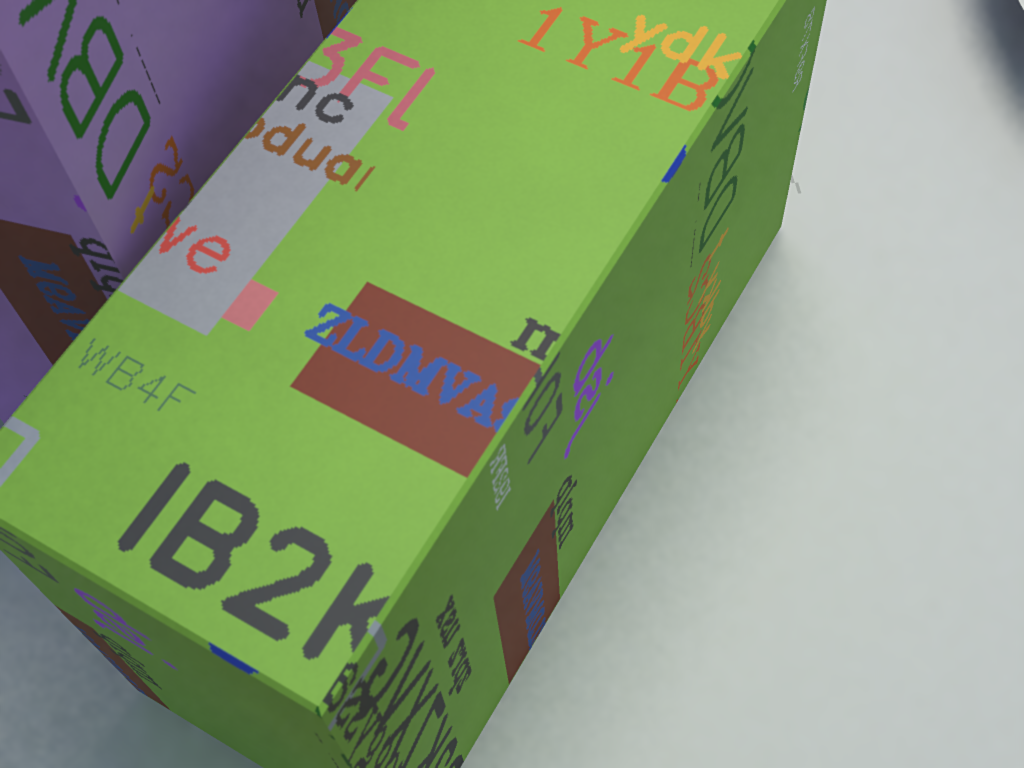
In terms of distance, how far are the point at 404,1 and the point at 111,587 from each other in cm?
10.5

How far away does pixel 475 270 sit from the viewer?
20.0 cm

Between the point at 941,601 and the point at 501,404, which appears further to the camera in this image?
the point at 941,601

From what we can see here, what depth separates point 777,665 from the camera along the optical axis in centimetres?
26.4

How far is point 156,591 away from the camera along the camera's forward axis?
0.179m

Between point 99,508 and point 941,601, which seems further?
point 941,601

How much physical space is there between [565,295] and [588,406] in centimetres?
3.1

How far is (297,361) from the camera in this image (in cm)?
19.4

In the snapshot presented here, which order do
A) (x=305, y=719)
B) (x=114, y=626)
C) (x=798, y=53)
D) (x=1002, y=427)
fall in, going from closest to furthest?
(x=305, y=719)
(x=114, y=626)
(x=798, y=53)
(x=1002, y=427)

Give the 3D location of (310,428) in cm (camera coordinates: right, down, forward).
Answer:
(-2.7, 0.6, 18.9)

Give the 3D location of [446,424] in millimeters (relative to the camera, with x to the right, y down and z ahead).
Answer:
(-9, 5, 188)

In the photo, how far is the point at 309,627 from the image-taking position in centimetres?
17.5

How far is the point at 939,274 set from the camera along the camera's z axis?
304mm

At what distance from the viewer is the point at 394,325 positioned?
196 millimetres

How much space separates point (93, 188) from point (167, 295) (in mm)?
18

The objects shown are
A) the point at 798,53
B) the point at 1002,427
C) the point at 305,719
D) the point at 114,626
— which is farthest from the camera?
the point at 1002,427

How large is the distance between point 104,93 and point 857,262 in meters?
0.176

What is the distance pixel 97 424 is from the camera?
0.626 ft

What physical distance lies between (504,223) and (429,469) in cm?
4.1

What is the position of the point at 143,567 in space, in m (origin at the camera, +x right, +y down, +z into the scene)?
(-0.048, 0.024, 0.180)

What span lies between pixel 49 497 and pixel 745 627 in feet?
0.452

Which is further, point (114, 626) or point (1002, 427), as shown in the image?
point (1002, 427)

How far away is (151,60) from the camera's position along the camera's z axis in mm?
201
